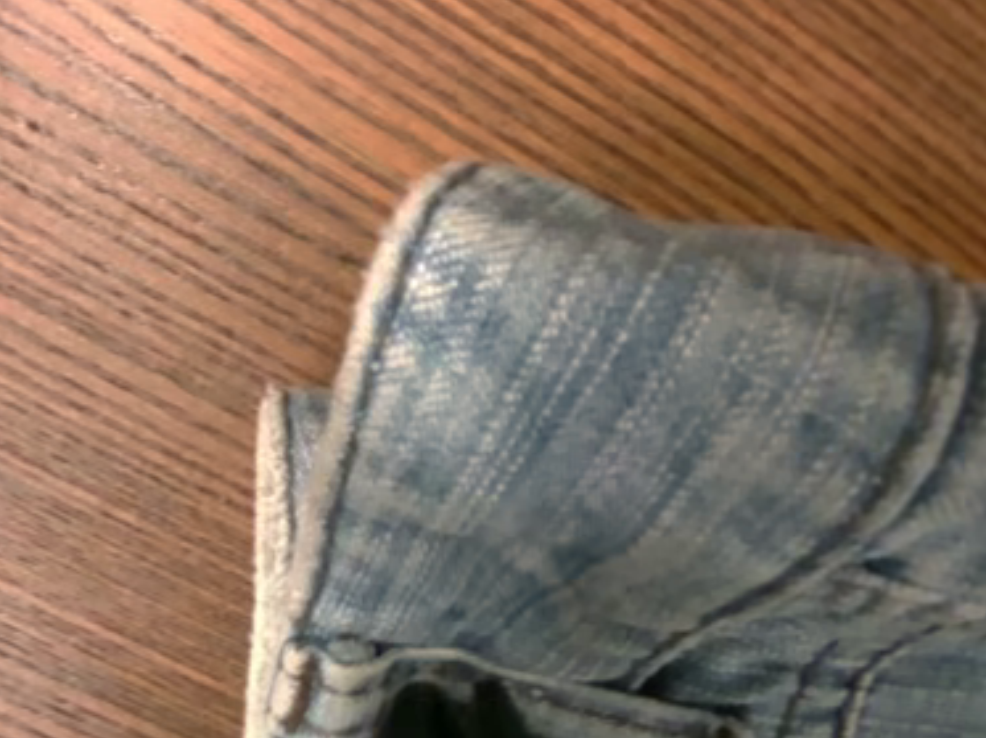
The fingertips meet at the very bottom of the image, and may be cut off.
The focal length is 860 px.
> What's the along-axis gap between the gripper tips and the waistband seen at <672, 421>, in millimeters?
13
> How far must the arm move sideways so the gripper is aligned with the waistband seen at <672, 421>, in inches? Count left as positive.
-0.9
